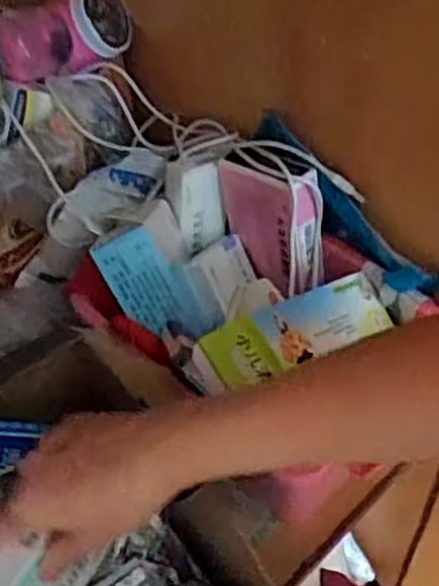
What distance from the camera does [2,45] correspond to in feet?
1.930

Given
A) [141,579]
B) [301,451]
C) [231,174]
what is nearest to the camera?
[301,451]

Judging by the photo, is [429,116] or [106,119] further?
[106,119]

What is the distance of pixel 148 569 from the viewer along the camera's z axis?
52.5 centimetres

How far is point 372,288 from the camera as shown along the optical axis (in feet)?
1.898

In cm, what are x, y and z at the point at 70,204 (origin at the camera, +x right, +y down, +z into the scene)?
(-12.2, -7.1, 63.7)

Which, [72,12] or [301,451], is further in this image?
[72,12]

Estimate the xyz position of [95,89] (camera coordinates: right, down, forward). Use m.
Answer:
(-0.099, -0.160, 0.633)

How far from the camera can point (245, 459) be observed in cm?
37.6

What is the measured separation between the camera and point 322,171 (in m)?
0.553

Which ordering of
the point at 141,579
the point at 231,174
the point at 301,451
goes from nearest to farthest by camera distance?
the point at 301,451, the point at 141,579, the point at 231,174

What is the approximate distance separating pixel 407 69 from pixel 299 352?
7.78 inches

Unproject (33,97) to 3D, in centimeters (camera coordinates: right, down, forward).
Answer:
(-14.3, -14.8, 60.9)

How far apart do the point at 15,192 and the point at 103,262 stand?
11.7 cm

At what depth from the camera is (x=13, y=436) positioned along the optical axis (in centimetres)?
50.7

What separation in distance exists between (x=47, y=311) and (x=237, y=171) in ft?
0.657

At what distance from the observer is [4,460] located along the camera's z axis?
1.679 feet

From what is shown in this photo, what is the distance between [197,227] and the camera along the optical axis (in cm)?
61.9

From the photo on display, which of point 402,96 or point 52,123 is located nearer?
point 402,96

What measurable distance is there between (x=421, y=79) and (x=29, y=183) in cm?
30.3

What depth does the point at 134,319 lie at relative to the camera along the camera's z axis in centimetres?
55.5

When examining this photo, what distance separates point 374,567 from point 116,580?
50.1 centimetres

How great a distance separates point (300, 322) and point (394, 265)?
104 mm
